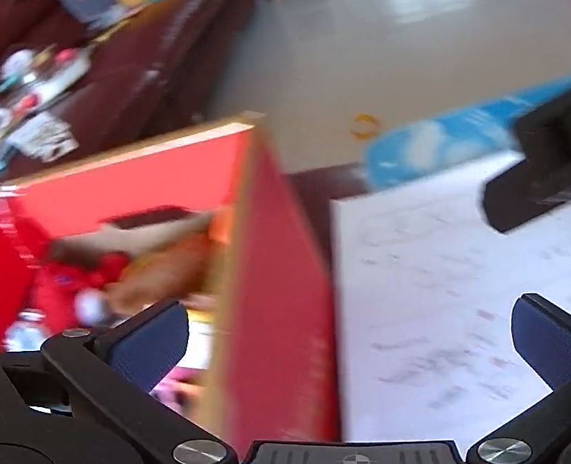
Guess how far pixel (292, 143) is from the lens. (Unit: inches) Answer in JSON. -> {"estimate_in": 61.4}
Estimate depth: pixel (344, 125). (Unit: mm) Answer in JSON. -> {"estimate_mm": 1525}
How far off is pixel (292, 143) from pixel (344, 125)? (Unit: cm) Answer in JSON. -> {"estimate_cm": 16.7}
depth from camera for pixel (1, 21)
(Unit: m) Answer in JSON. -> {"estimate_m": 1.580}
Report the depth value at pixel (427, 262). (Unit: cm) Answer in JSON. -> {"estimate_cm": 47.8}
